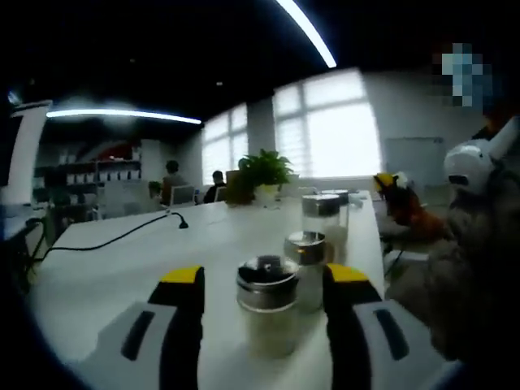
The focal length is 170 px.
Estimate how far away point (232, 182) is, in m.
1.237
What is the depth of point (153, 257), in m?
0.301
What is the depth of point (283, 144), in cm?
289.6
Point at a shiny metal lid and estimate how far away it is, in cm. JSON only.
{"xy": [314, 205], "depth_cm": 21.9}
